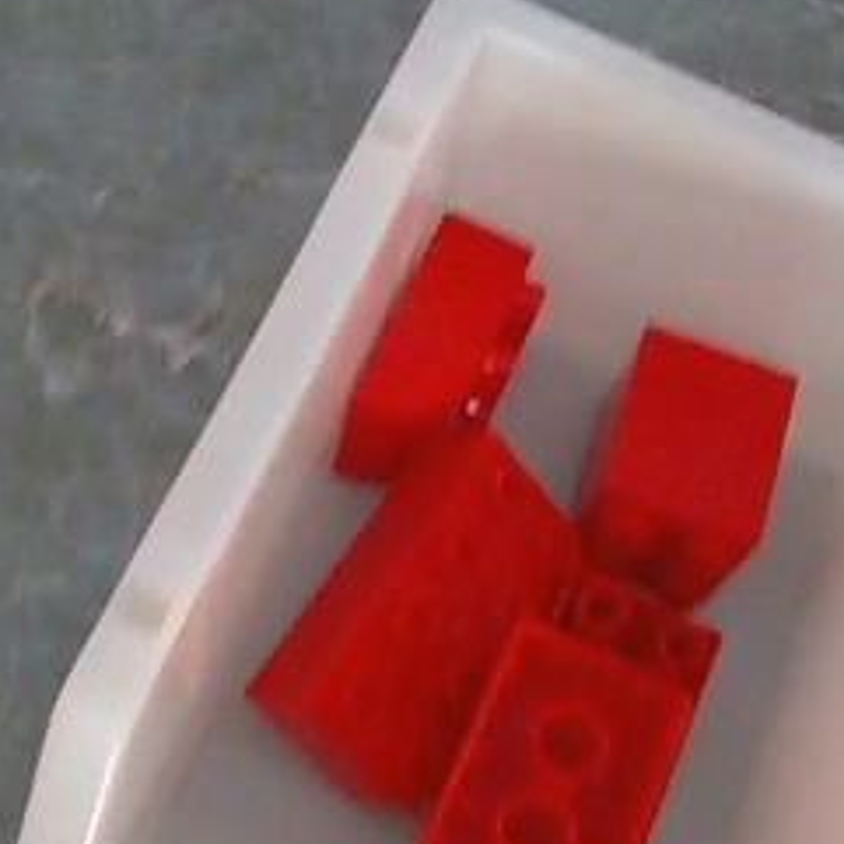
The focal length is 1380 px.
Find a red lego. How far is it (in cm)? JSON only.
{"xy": [436, 372], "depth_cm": 25.4}
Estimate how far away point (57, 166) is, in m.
0.29
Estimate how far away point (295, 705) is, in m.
0.24
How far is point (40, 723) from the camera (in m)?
0.25
